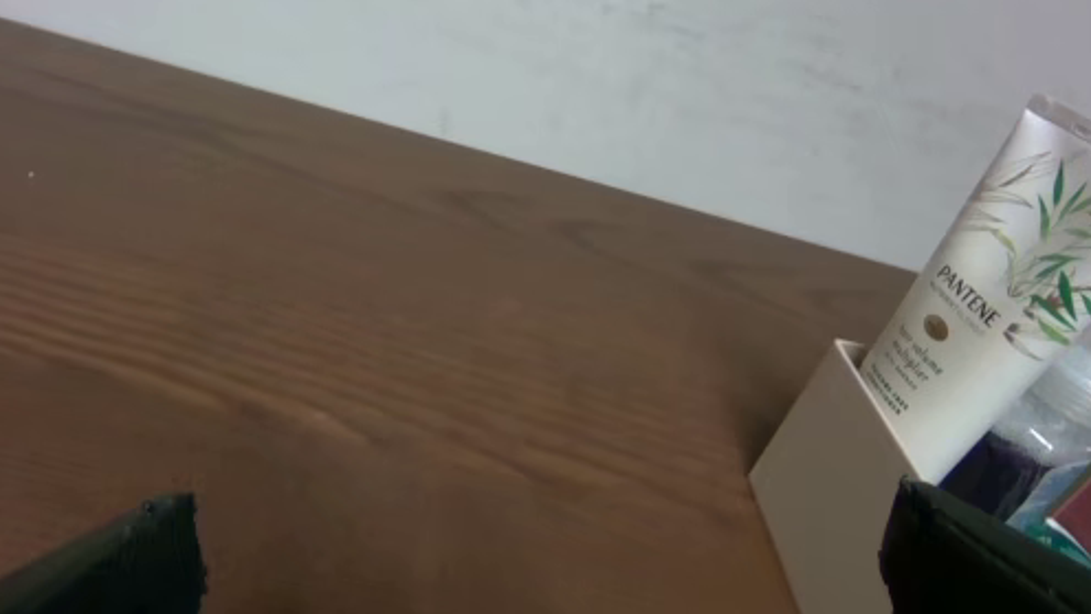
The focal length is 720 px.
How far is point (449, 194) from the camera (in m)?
0.527
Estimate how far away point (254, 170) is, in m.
0.479
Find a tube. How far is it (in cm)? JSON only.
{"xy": [1074, 216], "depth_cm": 23.3}
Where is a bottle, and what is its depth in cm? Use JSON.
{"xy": [1067, 423], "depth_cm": 28.0}
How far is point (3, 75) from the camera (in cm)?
49.0
